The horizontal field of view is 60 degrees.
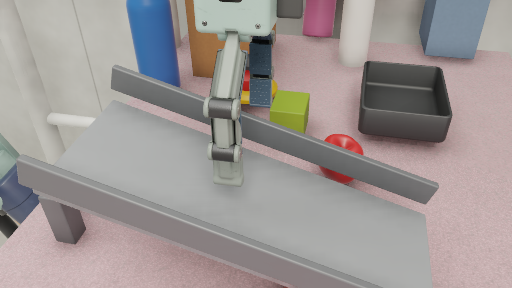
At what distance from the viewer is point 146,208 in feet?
1.077

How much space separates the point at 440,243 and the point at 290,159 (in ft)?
0.716

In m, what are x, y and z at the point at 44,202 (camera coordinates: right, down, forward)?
(-0.221, 0.061, 0.464)

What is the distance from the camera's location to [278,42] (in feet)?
3.036

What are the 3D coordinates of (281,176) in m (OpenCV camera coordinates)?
(0.026, 0.033, 0.448)

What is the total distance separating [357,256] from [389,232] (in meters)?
0.053

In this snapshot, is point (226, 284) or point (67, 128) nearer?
point (226, 284)

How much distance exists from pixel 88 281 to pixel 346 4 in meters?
0.600

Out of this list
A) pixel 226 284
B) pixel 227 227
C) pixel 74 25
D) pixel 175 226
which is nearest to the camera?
pixel 175 226

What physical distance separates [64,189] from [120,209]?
0.045 metres

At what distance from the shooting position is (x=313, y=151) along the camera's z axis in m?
0.451

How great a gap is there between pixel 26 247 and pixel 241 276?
0.246 metres

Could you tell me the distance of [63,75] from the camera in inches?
50.42

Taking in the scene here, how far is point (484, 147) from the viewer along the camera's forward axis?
631 mm

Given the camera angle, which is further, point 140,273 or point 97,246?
point 97,246

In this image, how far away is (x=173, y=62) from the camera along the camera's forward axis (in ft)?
2.406

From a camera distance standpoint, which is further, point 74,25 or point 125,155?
point 74,25

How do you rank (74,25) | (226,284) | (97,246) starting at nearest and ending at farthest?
(226,284), (97,246), (74,25)

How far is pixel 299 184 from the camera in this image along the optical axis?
0.446m

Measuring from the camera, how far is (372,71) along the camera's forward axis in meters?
0.728

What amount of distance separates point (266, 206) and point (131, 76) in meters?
0.188

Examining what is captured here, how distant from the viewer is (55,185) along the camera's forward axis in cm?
33.6

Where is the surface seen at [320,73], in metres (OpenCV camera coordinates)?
(0.118, -0.129, 0.815)
